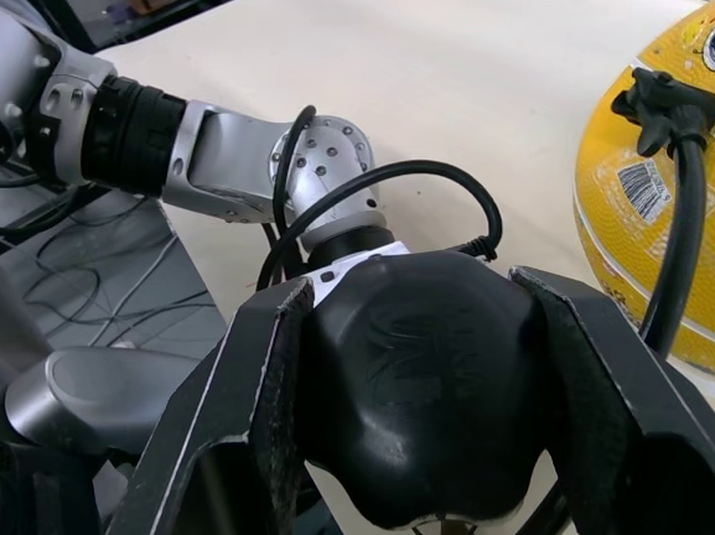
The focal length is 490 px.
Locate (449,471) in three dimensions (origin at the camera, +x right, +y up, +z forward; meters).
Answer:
(0.013, -0.028, 0.068)

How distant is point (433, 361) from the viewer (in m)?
0.074

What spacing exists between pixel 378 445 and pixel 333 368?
1.4cm

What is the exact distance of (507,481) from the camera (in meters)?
0.069

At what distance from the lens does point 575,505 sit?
0.073 meters

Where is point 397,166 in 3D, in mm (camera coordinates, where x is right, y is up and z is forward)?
(17, 42, 204)

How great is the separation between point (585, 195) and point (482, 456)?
0.176 m

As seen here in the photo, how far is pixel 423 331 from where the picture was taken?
0.251ft

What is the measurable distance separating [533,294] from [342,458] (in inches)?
1.69

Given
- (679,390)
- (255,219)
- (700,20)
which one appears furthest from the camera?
(255,219)

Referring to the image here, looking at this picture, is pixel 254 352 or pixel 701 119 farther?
pixel 701 119

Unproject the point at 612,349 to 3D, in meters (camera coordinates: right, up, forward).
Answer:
(0.035, -0.011, 0.065)

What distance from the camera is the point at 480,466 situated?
0.069 m

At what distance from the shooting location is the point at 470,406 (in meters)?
0.071

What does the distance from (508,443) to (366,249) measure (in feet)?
0.552

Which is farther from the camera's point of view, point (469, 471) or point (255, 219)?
point (255, 219)

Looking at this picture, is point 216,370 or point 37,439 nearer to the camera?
point 216,370

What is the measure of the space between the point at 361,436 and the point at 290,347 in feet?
0.062

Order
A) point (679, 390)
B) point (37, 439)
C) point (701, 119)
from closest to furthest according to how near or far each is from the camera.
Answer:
1. point (679, 390)
2. point (701, 119)
3. point (37, 439)

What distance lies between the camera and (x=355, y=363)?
0.076 metres

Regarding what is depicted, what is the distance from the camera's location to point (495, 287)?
8.1 centimetres

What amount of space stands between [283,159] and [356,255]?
65 mm

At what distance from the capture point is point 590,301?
7.5cm
